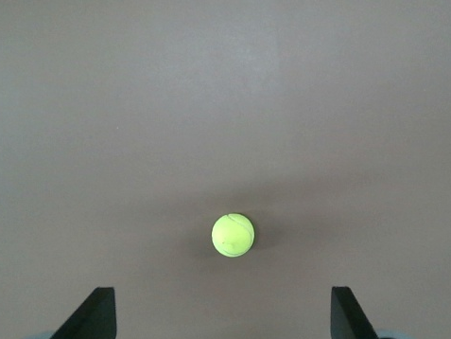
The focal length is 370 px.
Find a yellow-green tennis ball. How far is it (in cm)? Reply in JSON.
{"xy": [233, 236], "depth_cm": 54.8}
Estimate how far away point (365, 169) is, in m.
0.569
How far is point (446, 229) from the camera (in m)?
0.580
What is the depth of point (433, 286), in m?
0.592
